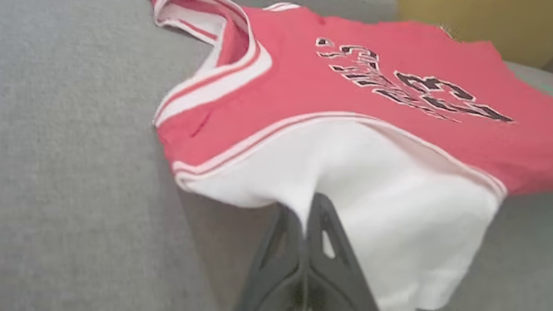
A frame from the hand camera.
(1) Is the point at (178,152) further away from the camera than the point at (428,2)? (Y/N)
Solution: N
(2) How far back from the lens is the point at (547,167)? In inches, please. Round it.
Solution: Its depth is about 9 inches.
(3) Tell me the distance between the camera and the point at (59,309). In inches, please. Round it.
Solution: Depth: 6 inches.
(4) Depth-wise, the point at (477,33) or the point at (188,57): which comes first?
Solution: The closer one is the point at (188,57).
